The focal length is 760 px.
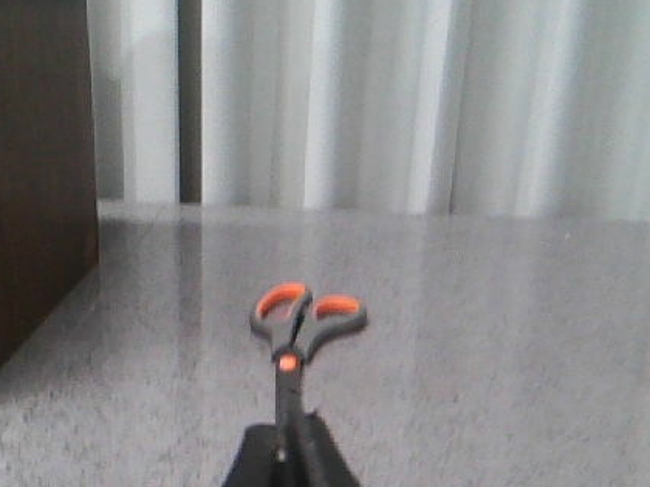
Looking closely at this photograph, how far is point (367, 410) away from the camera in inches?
16.24

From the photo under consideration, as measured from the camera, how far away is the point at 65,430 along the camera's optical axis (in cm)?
37.3

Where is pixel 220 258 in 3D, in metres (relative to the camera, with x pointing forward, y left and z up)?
(0.640, 0.088, -0.013)

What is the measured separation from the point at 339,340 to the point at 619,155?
450 mm

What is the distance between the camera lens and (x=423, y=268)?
0.649 meters

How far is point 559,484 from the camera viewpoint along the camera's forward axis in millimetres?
358

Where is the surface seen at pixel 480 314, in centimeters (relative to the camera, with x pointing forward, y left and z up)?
(55.6, -11.1, -5.1)

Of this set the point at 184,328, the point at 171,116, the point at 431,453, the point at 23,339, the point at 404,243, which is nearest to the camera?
the point at 431,453

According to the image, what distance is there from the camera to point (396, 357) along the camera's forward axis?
476 millimetres

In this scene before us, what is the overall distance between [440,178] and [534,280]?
204mm

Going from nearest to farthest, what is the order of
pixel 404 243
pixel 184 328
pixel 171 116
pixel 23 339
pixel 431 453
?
pixel 431 453 < pixel 23 339 < pixel 184 328 < pixel 404 243 < pixel 171 116

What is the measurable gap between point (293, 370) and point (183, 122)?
16.54 inches

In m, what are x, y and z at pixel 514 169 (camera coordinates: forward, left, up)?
(0.814, -0.197, 0.077)

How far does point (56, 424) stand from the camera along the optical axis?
1.237ft

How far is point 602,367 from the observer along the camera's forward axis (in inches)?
18.97

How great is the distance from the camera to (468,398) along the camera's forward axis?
43.3cm

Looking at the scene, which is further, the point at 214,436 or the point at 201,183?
the point at 201,183

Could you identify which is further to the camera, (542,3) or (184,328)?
(542,3)

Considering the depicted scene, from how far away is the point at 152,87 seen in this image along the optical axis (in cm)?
76.5

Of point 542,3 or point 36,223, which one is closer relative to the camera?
point 36,223

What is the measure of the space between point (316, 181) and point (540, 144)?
230 millimetres

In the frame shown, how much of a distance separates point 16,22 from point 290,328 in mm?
243

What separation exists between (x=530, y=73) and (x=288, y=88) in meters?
0.239
